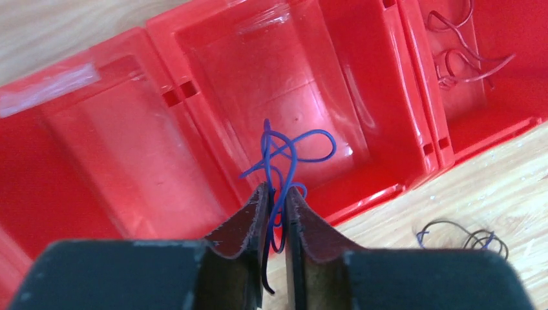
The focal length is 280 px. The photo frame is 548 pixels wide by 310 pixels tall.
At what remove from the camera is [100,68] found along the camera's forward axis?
0.417 feet

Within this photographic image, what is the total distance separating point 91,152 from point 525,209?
1.417 ft

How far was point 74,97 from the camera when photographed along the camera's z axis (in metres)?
0.196

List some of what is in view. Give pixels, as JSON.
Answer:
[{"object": "curly blue cable", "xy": [294, 145]}]

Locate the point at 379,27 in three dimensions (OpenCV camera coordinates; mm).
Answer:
(54, -70, 150)

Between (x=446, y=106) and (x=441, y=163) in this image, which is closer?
(x=441, y=163)

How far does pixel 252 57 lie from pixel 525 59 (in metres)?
0.205

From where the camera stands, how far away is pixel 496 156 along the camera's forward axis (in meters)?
0.279

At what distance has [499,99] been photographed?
24.1 cm

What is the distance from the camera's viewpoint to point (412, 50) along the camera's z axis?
0.151m

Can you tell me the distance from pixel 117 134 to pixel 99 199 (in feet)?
0.178

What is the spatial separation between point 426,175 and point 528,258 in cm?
27.7

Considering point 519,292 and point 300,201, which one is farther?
point 300,201

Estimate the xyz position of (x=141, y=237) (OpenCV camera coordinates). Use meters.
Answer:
(-0.116, 0.067, 0.234)

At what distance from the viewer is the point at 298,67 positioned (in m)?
0.218

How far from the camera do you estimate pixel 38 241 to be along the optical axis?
15.6cm

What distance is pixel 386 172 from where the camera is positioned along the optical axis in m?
0.223

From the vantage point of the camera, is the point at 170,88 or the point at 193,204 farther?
the point at 193,204
